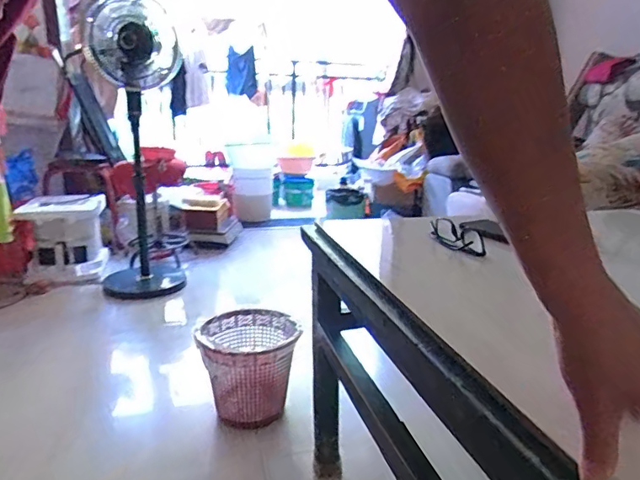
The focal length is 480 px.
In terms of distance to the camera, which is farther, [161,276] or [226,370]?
[161,276]

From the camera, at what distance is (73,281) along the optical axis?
7.477 ft

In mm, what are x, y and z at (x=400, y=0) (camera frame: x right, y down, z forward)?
(47, -141, 283)

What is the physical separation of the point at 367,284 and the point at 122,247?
7.792 feet

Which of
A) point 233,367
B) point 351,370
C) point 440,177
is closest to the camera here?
point 351,370

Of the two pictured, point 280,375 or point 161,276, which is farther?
point 161,276

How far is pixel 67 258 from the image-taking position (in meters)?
2.326

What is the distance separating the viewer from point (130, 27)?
6.015ft

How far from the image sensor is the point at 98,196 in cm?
252.2

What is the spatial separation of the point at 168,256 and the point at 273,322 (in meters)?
1.426

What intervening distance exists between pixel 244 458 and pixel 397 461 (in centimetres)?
70.6

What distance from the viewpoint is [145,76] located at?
1997 mm

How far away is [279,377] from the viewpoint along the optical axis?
122.8cm

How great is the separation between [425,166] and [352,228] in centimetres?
118.4

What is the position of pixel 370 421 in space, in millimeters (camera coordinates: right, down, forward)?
(70, 247, 657)

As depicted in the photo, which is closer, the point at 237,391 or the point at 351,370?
the point at 351,370

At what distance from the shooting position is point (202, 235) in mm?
2878

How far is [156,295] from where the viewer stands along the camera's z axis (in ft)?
7.482

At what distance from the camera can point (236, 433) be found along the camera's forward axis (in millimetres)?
1208

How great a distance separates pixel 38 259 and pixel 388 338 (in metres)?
2.220

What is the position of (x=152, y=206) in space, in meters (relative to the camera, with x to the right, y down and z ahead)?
(-0.893, -0.178, 2.635)

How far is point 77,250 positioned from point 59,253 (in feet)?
0.251

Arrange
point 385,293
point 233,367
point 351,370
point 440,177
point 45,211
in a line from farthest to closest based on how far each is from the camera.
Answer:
point 440,177 → point 45,211 → point 233,367 → point 351,370 → point 385,293
